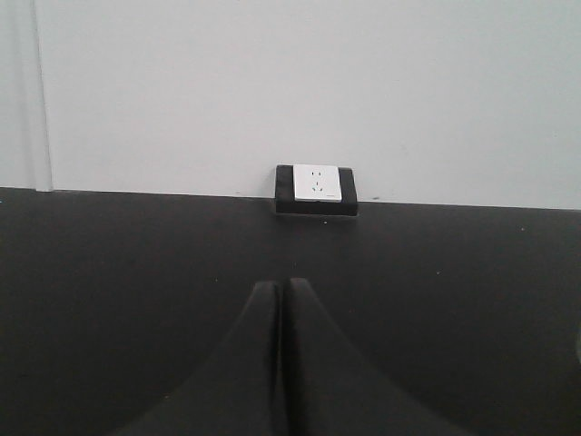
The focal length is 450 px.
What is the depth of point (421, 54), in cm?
80.9
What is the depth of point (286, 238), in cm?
68.8
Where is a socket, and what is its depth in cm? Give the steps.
Position in the image: (318, 183)
Opposite edges: (294, 183), (339, 183)
Size in pixels = 339 - 294 = 45 px
Physical size ≈ 8.4 cm
Depth = focal length * physical size / size in pixels = 450 * 8.4 / 45 = 84.0 cm
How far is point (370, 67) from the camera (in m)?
0.811
